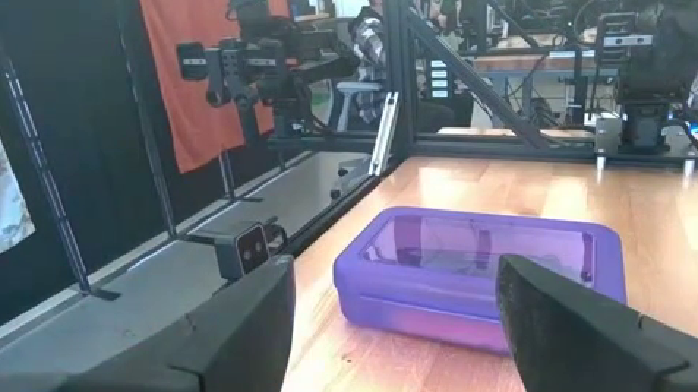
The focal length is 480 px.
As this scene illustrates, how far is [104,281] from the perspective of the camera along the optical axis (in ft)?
7.088

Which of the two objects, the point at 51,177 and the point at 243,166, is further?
the point at 243,166

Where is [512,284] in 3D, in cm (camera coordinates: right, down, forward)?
(3.4, 1.8, 9.7)

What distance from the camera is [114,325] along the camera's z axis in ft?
6.083

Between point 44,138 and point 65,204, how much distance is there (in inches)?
11.05

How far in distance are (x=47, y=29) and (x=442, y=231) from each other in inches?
81.61

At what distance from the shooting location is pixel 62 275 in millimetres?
2024

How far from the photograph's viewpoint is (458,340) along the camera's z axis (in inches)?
13.39

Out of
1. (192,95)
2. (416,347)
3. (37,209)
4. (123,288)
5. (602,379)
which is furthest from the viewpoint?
(192,95)

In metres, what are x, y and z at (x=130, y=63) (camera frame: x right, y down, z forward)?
(-1.009, -0.613, 2.223)

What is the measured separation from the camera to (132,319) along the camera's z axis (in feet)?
6.183

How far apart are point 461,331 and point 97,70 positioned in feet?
7.260

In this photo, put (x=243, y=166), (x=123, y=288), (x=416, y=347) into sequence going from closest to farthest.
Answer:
(x=416, y=347) < (x=123, y=288) < (x=243, y=166)

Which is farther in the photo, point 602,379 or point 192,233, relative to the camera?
point 192,233

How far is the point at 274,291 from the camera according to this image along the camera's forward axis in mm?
86

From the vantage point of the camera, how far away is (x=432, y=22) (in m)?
0.792

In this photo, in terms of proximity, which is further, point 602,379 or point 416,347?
point 416,347

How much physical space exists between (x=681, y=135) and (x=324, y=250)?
546mm

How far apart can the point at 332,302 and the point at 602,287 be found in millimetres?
220

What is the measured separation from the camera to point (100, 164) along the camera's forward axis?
213.4cm

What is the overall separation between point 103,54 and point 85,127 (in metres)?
0.337

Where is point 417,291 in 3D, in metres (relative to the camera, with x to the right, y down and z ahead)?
(0.049, 0.068, 0.337)

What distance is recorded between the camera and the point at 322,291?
446mm
